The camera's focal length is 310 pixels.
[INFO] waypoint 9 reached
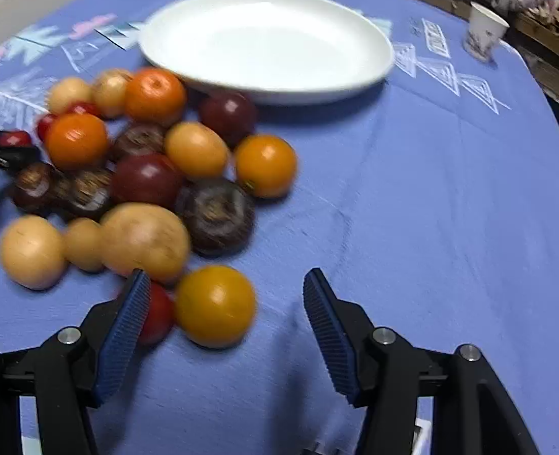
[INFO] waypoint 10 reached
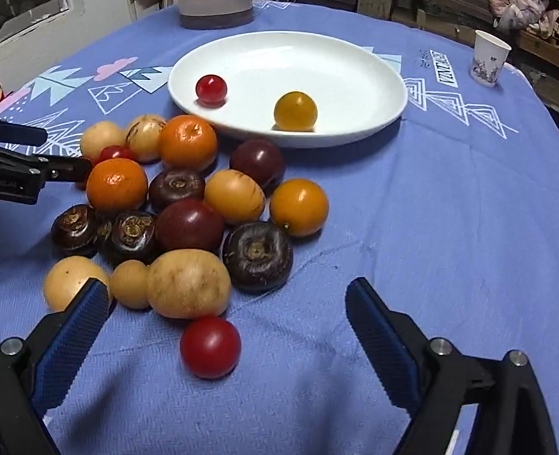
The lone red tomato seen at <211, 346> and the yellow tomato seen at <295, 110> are 19.3 centimeters apart.
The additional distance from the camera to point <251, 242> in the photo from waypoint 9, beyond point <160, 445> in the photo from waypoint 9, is 6.5 centimeters.
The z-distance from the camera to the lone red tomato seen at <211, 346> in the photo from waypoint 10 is 13.7 centimeters.
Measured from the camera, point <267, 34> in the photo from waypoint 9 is 30.7 centimeters away.
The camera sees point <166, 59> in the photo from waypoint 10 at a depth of 40.1 centimeters.
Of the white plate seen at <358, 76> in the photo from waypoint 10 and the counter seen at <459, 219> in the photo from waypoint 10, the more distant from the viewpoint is the white plate.
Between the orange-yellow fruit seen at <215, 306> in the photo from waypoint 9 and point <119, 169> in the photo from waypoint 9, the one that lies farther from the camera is point <119, 169> in the photo from waypoint 9.
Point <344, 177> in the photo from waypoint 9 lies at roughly 21.1 centimeters from the camera.
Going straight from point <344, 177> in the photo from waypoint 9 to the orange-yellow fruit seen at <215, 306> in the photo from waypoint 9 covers 13.0 centimeters.
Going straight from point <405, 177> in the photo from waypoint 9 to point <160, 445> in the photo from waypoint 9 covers 22.7 centimeters.
